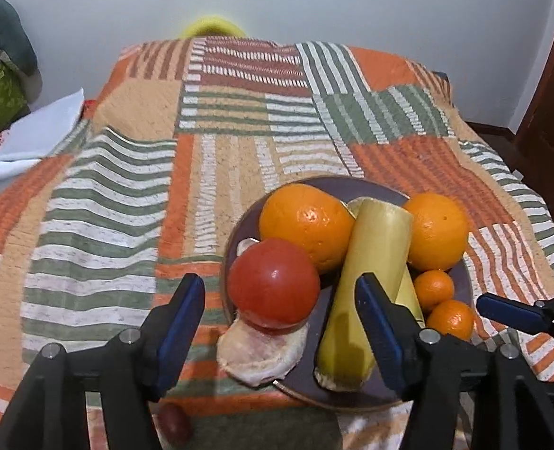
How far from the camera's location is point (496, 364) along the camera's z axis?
5.9 cm

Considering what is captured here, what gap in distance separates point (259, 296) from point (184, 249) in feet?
0.323

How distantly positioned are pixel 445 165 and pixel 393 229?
0.846ft

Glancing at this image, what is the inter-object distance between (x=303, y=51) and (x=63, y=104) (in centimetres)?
60.6

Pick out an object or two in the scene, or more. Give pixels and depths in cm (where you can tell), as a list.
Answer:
- dark round plate (458, 283)
- cushion (14, 34)
- red tomato (273, 283): 13.8 cm

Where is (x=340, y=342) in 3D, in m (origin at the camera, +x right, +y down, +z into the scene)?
(0.035, 0.065, 0.149)

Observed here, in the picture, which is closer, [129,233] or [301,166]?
[129,233]

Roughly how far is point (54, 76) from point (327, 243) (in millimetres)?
1524

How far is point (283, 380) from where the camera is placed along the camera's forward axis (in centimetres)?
15.4

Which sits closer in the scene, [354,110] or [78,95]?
[354,110]

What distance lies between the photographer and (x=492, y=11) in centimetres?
93.1

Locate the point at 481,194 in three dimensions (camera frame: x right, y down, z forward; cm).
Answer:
(25.5, -3.3, 29.6)

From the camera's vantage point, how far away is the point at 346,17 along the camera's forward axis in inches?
40.23

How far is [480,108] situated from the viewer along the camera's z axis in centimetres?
148.1

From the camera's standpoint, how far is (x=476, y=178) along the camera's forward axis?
0.319 meters

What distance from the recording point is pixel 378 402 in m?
0.146

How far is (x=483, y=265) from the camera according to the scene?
22.7cm

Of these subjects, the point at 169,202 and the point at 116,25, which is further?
the point at 116,25
